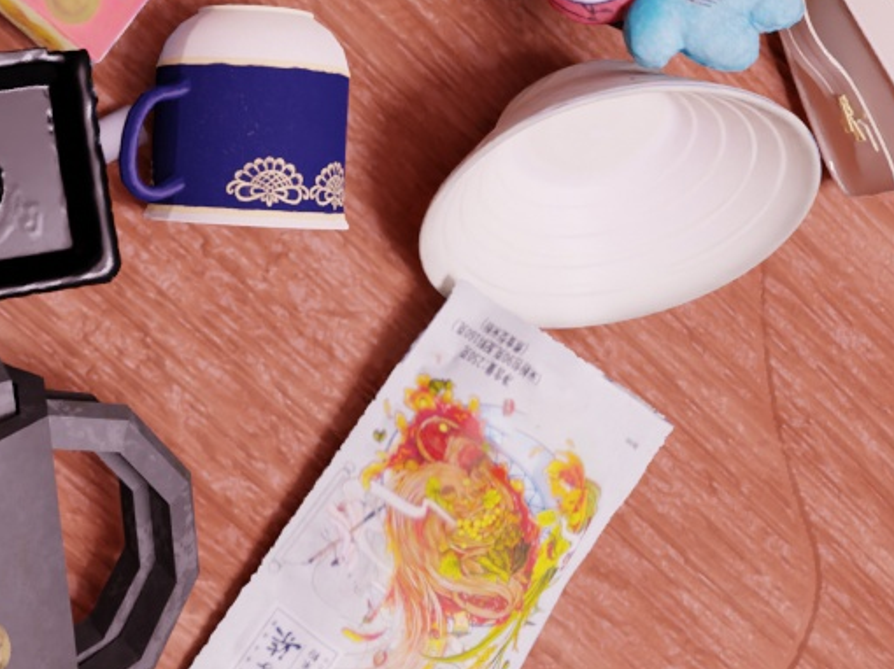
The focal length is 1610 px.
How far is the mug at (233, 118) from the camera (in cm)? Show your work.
Opposite edges: (122, 116), (348, 116)
Real size: about 9.4 cm
Size in pixels = 348 - 122 = 226 px
Depth = focal length * real size / size in pixels = 1610 * 9.4 / 226 = 67.0 cm
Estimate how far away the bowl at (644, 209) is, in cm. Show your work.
Opposite edges: (431, 199), (814, 199)
Real size: about 17.1 cm
Size in pixels = 814 - 431 = 383 px
Depth = focal length * real size / size in pixels = 1610 * 17.1 / 383 = 71.9 cm
